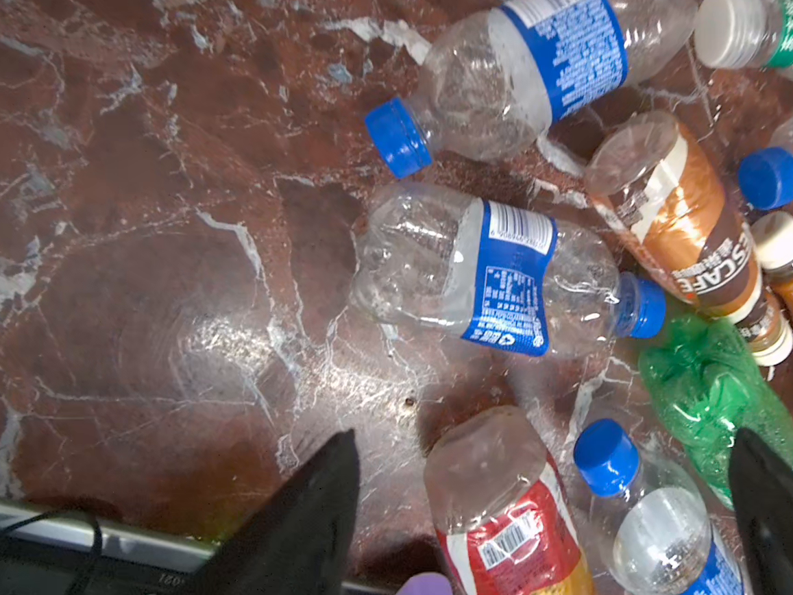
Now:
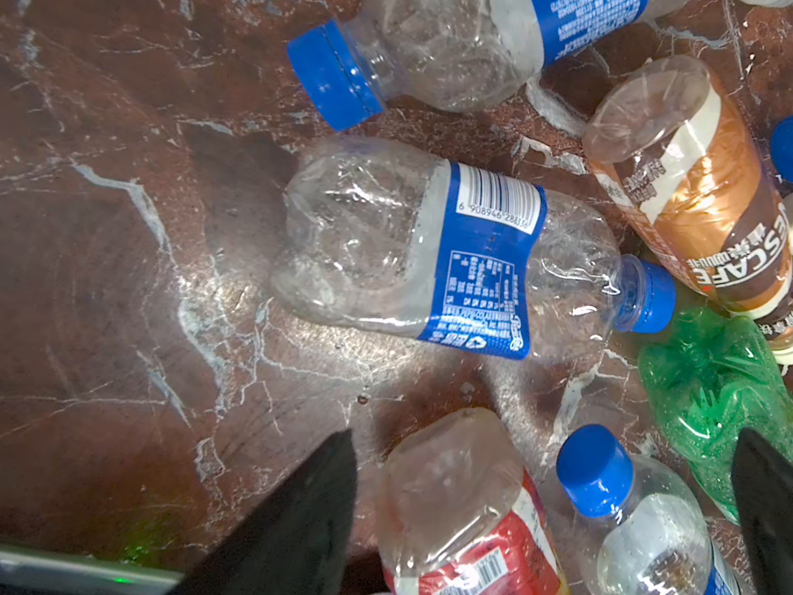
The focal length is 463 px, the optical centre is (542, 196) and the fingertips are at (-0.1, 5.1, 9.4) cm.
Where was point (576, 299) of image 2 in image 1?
[583, 310]
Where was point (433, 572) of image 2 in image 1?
[477, 529]
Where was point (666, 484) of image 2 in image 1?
[672, 479]
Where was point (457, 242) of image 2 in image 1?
[490, 259]
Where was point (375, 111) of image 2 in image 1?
[426, 162]
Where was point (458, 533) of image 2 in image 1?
[496, 498]
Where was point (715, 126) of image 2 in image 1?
[683, 163]
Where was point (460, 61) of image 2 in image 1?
[491, 124]
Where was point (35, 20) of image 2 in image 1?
[178, 107]
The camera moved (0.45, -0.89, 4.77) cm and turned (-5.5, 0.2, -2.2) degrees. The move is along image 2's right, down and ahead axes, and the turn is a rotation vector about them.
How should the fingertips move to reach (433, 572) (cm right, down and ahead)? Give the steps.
In image 1: (477, 529)
Lens distortion: small
Without the rotation = (477, 529) rotated by (5.5, -0.2, 2.2) degrees = (468, 463)
Shift in y = 463 - 572 = -109 px
Pixels from centre = 463 - 196 = 267 px
Depth = (focal length * move down - pixels from centre * move ahead) / shift = (463 * (-0.89) - 267 * 4.77) / (-109) = (-412.07 - 1273.59) / (-109) = -1685.66 / (-109) = 15.5 cm
Right of the camera ~ -3.6 cm
Down from the camera ~ 11.8 cm
Offset = (right, down, depth) - fingertips = (-3.6, 11.8, 15.5) - (-0.1, 5.1, 9.4) = (-3.5, 6.7, 6.1) cm
Between the fingers? no
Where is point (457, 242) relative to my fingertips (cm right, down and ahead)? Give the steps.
In image 1: (490, 259)
Lens distortion: small
Without the rotation = (490, 259) rotated by (5.5, -0.2, 2.2) degrees = (487, 212)
Shift in x = 487 - 457 = 30 px
Pixels from centre = 487 - 542 = -55 px
Depth = (focal length * move right - pixels from centre * move ahead) / shift = (463 * 0.45 - (-55) * 4.77) / 30 = (208.35 - (-262.35)) / 30 = 470.7 / 30 = 15.7 cm
Right of the camera = (x - centre x) * depth / focal length = (457 - 542) * 15.7 / 463 = -2.9 cm
Down from the camera = (y - centre y) * depth / focal length = (242 - 196) * 15.7 / 463 = 1.6 cm
Offset = (right, down, depth) - fingertips = (-2.9, 1.6, 15.7) - (-0.1, 5.1, 9.4) = (-2.8, -3.5, 6.3) cm
Between the fingers? no
